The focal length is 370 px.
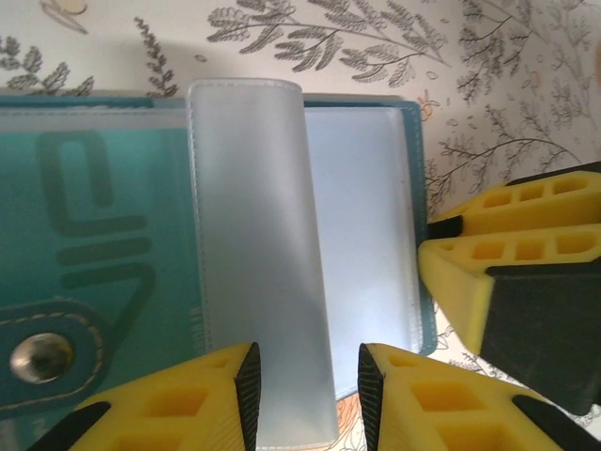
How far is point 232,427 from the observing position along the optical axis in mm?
65

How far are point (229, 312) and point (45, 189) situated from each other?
0.173ft

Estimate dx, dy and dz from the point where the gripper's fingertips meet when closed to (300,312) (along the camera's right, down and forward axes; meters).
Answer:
(-0.003, -0.011, 0.006)

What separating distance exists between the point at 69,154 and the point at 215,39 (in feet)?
0.18

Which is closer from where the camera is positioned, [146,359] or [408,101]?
[146,359]

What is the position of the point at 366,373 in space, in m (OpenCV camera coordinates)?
(0.015, 0.035, 0.085)

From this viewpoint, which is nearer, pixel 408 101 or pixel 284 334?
pixel 284 334

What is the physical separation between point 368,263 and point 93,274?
85 mm

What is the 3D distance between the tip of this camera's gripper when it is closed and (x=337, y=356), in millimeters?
36

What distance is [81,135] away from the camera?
0.09 metres

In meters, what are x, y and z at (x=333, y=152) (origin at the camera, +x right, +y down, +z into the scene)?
(0.010, -0.024, 0.122)

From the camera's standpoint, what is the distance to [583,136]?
233 mm

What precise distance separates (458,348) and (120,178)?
15.8 cm

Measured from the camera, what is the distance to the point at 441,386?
69 mm

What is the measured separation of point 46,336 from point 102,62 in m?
0.07

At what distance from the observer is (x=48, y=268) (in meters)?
0.09

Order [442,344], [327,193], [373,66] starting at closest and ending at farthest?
1. [327,193]
2. [373,66]
3. [442,344]

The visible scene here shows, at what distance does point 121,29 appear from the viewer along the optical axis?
9.6cm

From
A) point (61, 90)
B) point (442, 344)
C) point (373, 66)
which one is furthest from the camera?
point (442, 344)

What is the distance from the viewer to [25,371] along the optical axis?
8.3 centimetres

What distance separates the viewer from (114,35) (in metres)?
0.10

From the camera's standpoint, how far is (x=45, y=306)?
8.5 cm

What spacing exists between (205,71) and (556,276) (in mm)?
113

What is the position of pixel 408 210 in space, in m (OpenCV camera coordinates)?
(0.040, -0.006, 0.140)

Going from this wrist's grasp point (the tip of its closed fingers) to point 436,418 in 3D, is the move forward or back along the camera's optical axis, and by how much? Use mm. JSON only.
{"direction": "back", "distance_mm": 37}

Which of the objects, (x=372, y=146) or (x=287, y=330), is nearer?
(x=287, y=330)

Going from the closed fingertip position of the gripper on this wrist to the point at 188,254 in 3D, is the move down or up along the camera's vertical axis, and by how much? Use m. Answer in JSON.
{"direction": "up", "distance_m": 0.027}
